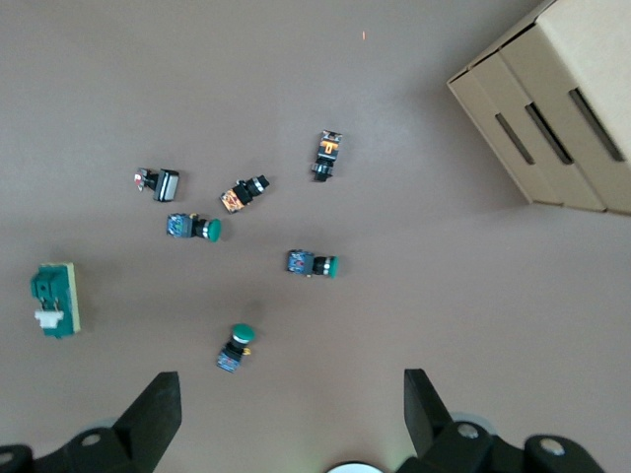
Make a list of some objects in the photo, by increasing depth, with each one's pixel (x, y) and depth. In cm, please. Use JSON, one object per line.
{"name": "beige drawer cabinet", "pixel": [551, 98], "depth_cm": 39.8}
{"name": "green terminal block", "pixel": [53, 286], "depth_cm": 60.0}

